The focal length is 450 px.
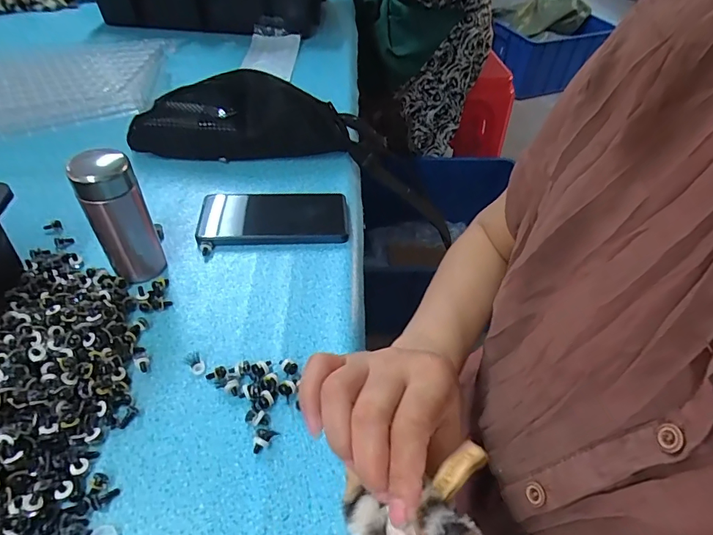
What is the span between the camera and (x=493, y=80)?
1.44 metres

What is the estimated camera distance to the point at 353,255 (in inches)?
19.73

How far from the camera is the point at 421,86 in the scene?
1.41 m

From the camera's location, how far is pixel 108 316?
15.75 inches

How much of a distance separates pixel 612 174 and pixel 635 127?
0.086 feet

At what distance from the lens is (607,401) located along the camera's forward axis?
0.23 metres

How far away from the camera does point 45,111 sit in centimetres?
54.2

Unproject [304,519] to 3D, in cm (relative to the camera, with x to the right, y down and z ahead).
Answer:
(-3.6, 17.5, 31.4)

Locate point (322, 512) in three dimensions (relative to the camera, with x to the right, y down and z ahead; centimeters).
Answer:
(-2.4, 17.2, 31.7)

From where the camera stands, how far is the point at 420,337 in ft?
1.12

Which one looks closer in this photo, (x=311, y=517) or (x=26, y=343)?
(x=311, y=517)

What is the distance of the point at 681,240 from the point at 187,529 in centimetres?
34.2

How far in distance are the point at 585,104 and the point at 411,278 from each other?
2.945 feet

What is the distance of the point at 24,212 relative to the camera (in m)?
0.49

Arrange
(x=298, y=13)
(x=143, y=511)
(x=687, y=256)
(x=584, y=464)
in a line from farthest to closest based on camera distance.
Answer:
(x=298, y=13), (x=143, y=511), (x=584, y=464), (x=687, y=256)

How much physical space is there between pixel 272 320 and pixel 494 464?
23.5 cm

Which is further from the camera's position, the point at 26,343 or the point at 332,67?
the point at 332,67

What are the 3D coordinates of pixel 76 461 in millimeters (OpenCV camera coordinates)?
(-204, 141, 328)

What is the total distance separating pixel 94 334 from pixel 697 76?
1.454 feet

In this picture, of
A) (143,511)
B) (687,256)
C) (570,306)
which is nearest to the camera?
(687,256)

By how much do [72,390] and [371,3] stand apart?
1430mm

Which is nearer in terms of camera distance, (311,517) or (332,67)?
(311,517)

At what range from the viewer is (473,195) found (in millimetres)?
1659
